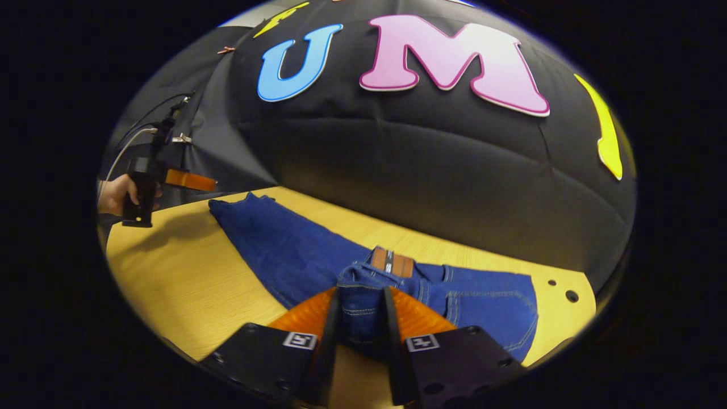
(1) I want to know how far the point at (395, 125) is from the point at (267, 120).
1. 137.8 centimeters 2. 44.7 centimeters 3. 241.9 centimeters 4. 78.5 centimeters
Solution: 2
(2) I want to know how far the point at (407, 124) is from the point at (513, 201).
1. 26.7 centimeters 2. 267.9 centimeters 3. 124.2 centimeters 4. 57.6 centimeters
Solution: 1
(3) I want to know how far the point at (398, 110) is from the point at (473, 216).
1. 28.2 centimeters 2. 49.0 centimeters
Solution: 1
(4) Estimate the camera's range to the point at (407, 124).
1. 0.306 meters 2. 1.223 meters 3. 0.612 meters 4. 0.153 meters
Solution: 1
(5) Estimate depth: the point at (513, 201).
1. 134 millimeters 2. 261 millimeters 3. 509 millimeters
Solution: 2
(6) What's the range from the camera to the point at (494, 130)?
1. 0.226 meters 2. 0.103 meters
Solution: 1
